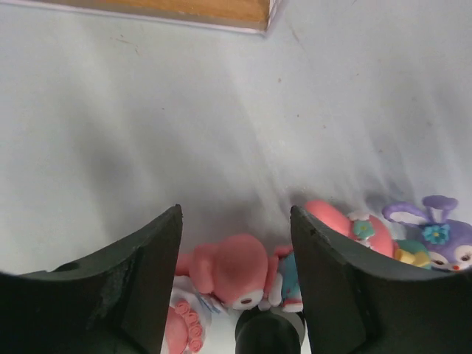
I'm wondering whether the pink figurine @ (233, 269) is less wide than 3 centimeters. no
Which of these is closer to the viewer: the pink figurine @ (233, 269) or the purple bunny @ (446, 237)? the pink figurine
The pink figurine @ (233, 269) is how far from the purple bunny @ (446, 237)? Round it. about 5 inches
